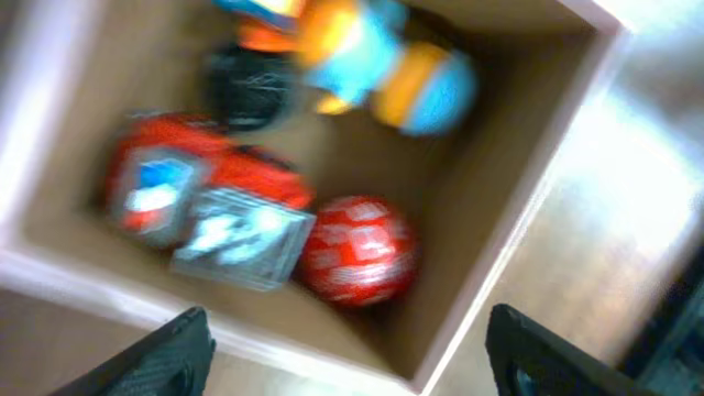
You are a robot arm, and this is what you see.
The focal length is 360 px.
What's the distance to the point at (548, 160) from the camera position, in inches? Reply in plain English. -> The depth of the point at (548, 160) is 5.9 inches.
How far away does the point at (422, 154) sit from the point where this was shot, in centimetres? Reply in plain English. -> The distance between the lens and the point at (422, 154) is 24.4 centimetres.
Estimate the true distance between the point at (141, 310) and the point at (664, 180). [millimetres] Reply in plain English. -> A string stretched from the point at (141, 310) to the point at (664, 180) would measure 369 millimetres.
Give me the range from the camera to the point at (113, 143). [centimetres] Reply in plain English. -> The depth of the point at (113, 143) is 19.0 centimetres.
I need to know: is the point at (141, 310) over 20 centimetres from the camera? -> no
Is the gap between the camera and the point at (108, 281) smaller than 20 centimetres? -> yes
